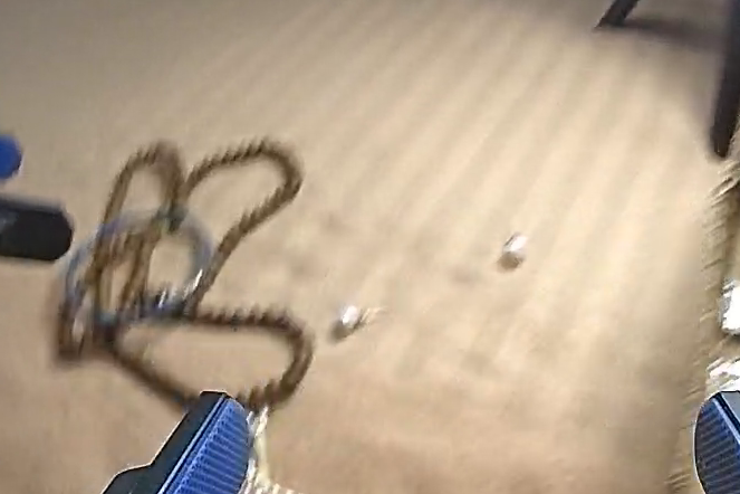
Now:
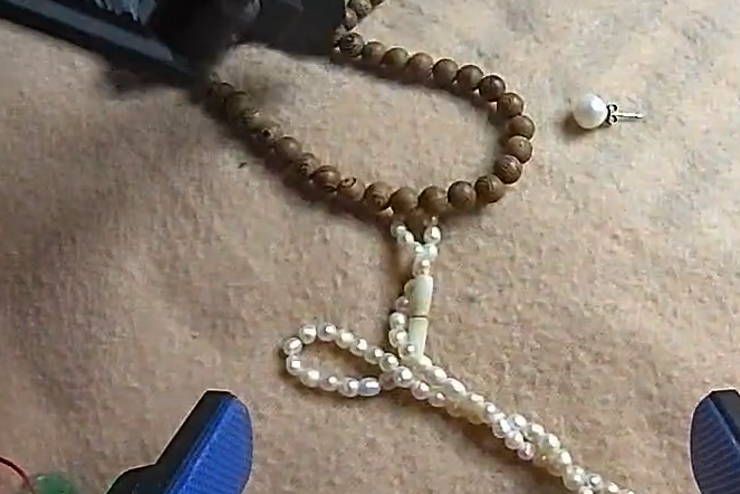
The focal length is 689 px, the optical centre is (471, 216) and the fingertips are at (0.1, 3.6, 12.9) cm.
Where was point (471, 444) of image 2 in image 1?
out of view
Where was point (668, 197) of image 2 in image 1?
[404, 358]
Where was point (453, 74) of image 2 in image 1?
[262, 314]
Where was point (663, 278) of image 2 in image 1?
[407, 407]
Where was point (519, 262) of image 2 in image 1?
[316, 418]
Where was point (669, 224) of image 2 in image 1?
[406, 374]
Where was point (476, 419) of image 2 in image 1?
out of view
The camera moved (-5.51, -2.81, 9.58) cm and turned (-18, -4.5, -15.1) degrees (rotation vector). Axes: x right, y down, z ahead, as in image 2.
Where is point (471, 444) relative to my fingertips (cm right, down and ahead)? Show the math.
In image 1: out of view, so can't triangulate
Depth ≈ 13.9 cm
Right of the camera ≈ 0.0 cm
Down from the camera ≈ 4.8 cm
From the fingertips = (right, down, depth) - fingertips = (0.0, 4.8, 13.9) - (0.1, 3.6, 12.9) = (-0.1, 1.2, 1.0) cm
If I closed now, would that point be between the fingertips? maybe
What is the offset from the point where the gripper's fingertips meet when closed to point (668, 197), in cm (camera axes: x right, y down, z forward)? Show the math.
In image 1: (404, 358)
Lens distortion: small
With the camera's turn undone = (404, 358) rotated by (18, 4.5, 15.1) degrees = (453, 127)
Shift in x = 453 - 668 = -215 px
Pixels from centre = 453 - 471 = -18 px
Depth = (focal length · move right - pixels from centre · move ahead) / shift = (689 · (-5.51) - (-18) · 9.58) / (-215) = (-3796.39 - (-172.44)) / (-215) = -3623.95 / (-215) = 16.9 cm
Right of the camera ≈ 5.0 cm
Down from the camera ≈ -0.5 cm
From the fingertips = (right, down, depth) - fingertips = (5.0, -0.5, 16.9) - (0.1, 3.6, 12.9) = (4.9, -4.1, 4.0) cm
If I closed now, would that point be between the fingertips? no
